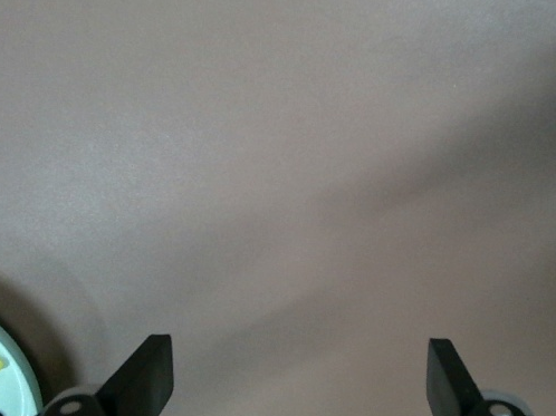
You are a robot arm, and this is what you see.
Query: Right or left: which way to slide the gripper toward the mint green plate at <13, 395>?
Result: Left.
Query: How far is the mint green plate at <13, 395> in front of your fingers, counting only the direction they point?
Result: ~0.140 m.
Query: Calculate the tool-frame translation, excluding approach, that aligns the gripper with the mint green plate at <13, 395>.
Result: 0.219 m to the left and 0.095 m down.
